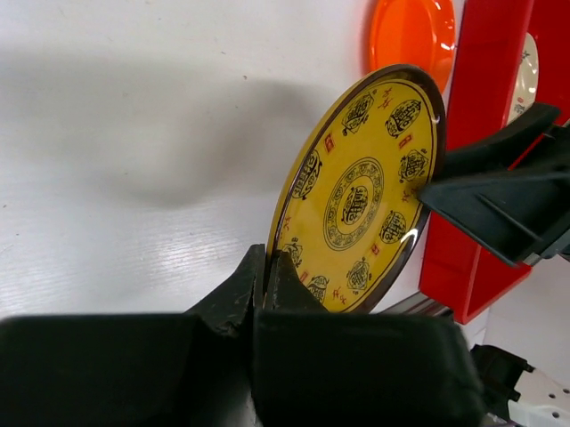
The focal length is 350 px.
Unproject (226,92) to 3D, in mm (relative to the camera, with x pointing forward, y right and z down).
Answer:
(250, -42, -89)

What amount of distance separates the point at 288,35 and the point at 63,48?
0.16 m

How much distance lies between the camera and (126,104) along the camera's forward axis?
210mm

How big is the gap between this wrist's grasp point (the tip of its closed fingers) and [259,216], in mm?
149

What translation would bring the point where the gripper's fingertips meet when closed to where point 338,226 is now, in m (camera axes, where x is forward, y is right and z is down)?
(0.041, 0.035, -0.011)

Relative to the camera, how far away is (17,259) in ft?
0.63

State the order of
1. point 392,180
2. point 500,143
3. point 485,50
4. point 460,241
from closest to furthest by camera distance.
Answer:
point 392,180 < point 500,143 < point 485,50 < point 460,241

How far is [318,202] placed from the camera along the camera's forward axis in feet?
0.55

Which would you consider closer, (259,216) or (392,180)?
(392,180)

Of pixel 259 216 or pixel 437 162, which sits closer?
pixel 437 162

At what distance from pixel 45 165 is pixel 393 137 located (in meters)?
0.19

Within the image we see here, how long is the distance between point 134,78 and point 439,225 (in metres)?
0.42

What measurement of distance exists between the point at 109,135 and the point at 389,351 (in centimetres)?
21.9

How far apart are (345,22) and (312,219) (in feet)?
0.73

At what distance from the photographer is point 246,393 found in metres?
0.07

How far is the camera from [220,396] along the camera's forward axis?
5.7 cm

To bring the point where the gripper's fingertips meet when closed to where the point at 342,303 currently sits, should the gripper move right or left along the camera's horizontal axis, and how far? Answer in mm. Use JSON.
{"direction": "right", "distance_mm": 40}

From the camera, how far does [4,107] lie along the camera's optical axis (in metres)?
0.17

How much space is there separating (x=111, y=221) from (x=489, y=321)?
33.01 inches

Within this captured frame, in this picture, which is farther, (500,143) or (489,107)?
(489,107)

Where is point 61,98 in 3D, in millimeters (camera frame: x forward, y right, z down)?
(188, -122, -64)

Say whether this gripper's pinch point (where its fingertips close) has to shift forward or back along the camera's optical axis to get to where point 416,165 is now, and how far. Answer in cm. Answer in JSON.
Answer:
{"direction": "forward", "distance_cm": 6.7}

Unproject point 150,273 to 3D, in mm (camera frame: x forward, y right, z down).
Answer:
(247, -95, 40)

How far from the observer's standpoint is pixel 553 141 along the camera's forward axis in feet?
0.78

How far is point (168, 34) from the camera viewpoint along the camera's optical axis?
215 mm

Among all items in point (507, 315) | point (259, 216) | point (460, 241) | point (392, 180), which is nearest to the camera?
point (392, 180)

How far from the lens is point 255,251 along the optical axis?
0.14 metres
